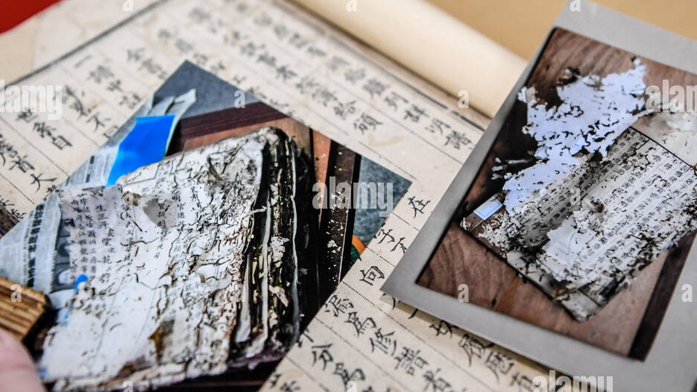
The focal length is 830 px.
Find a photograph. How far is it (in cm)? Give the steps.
Position in the image: (592, 194)
Edge pixels: (502, 311), (688, 75)
Span in pixels = √((688 − 502)² + (311 − 75)²) = 300 px
Actual span ≈ 10.3 cm
Distance from the camera = focal length × actual span ÷ span in pixels = 830 × 10.3 ÷ 300 = 28.5 cm
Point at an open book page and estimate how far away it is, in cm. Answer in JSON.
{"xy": [375, 116], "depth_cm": 32.6}
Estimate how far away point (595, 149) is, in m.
0.296
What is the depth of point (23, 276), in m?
0.277
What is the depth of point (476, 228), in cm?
28.5
